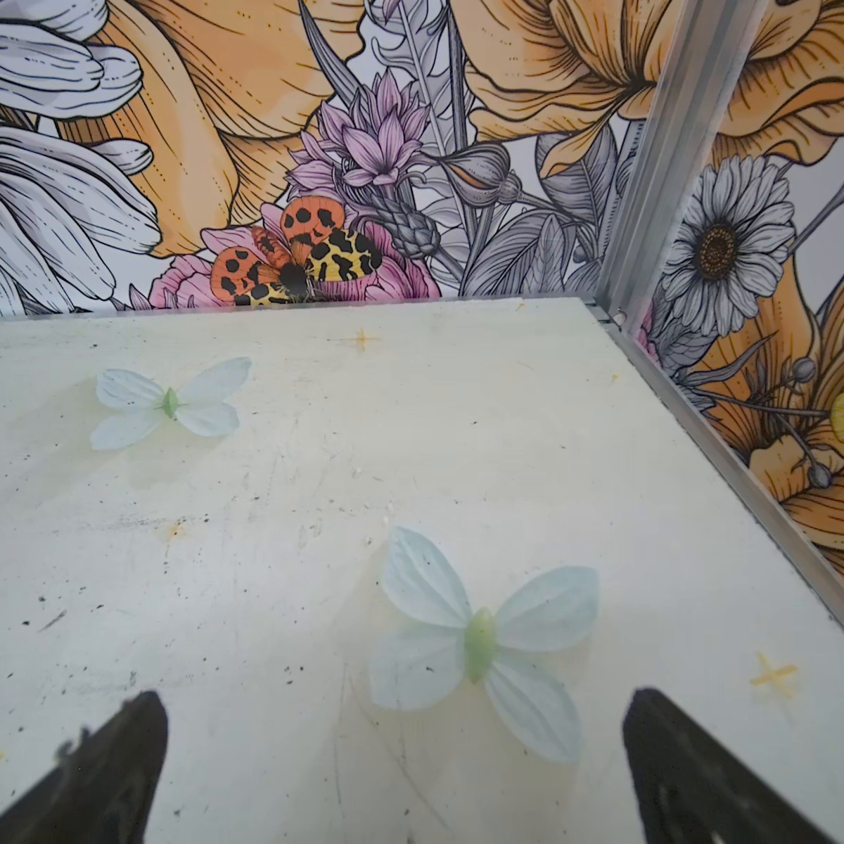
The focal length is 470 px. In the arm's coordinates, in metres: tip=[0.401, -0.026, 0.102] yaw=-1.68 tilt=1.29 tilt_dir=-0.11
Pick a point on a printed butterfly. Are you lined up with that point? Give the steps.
Printed butterfly: pixel (126, 391)
Going straight down, the gripper lands at: (392, 816)
Gap right in the image ≈ -0.178 m
Gap up in the image ≈ 0.216 m
Image right, in the arm's axes = (cos(yaw), sin(yaw)) = (cos(-1.68), sin(-1.68)) = (-0.109, -0.994)
Image up, in the arm's axes = (-sin(yaw), cos(yaw)) = (0.994, -0.109)
Move = gap right * image right + gap up * image up = -0.178 * (-0.109, -0.994) + 0.216 * (0.994, -0.109) = (0.234, 0.153) m
New position = tip + move = (0.401, -0.026) + (0.234, 0.153) = (0.635, 0.127) m
Length of the move = sqrt(0.234^2 + 0.153^2) = 0.280 m
Lined up (within 0.02 m)? 0.280 >= 0.02, so no
